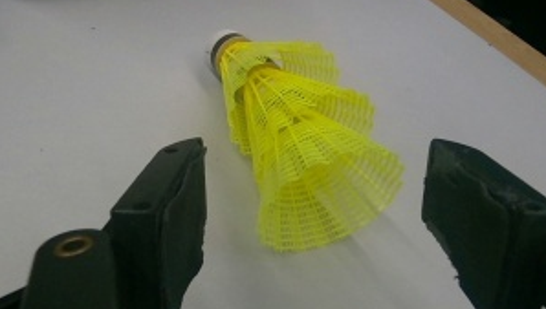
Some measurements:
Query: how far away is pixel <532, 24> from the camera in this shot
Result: 142.4 centimetres.
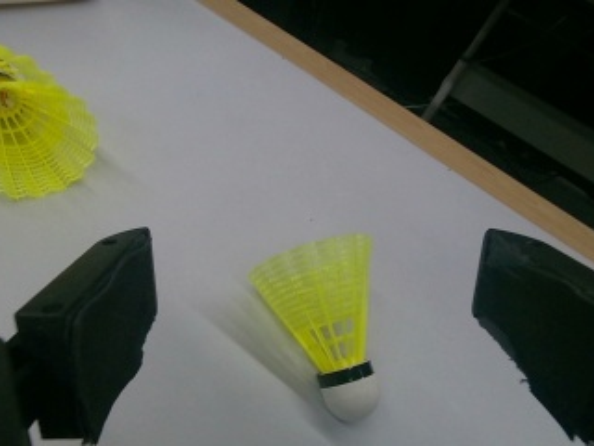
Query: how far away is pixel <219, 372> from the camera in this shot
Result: 18.7 centimetres.
